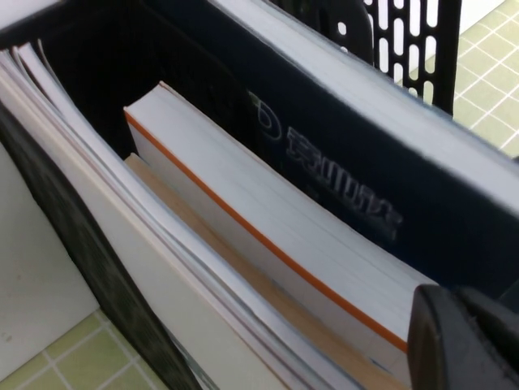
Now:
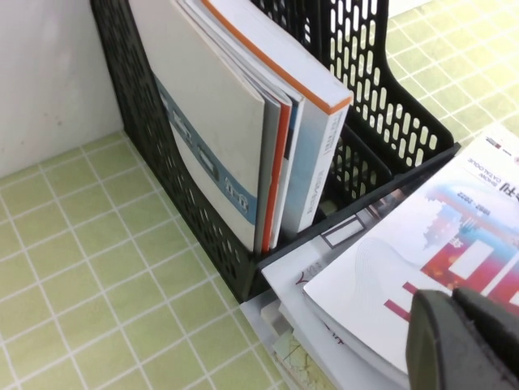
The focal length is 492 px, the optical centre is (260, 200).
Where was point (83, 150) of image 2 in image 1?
[48, 357]
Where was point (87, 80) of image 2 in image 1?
[42, 278]
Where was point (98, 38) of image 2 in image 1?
[49, 227]
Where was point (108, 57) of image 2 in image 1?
[68, 248]
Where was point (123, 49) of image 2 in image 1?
[96, 262]
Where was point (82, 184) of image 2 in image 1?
out of view
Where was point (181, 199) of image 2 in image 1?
out of view
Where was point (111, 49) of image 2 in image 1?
[73, 246]
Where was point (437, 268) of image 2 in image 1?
out of view
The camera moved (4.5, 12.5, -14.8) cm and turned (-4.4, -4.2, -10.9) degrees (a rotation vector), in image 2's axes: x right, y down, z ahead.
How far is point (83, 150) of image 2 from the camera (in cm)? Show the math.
Same point in image 1: (48, 357)
Lens distortion: small
With the camera's turn undone = (48, 357) rotated by (4.4, 4.2, 10.9) degrees = (72, 275)
Disparity in y = 275 - 150 = 125 px
Pixels from centre = 275 - 200 = 75 px
Depth = (focal length * move down - pixels from centre * move ahead) / disparity = (492 * 12.5 - 75 * (-14.8)) / 125 = (6150 - (-1110)) / 125 = 7260 / 125 = 58.1 cm
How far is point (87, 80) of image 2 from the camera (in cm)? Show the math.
Same point in image 1: (42, 278)
Lens distortion: small
With the camera's turn undone = (42, 278) rotated by (4.4, 4.2, 10.9) degrees = (78, 201)
Disparity in y = 201 - 80 = 121 px
Pixels from centre = 201 - 200 = 1 px
Depth = (focal length * move down - pixels from centre * move ahead) / disparity = (492 * 12.5 - 1 * (-14.8)) / 121 = (6150 - (-14.8)) / 121 = 6164.8 / 121 = 50.9 cm
